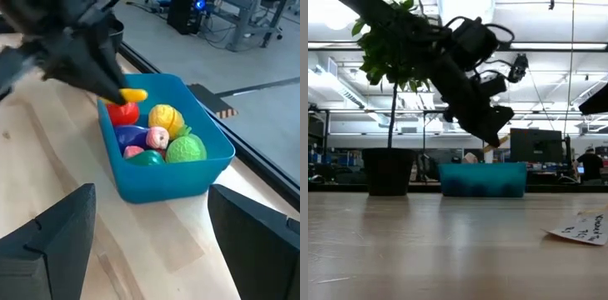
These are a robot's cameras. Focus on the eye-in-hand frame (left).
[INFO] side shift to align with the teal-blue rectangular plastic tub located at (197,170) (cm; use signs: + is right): 5.5
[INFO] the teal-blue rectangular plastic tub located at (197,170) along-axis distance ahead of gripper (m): 0.156
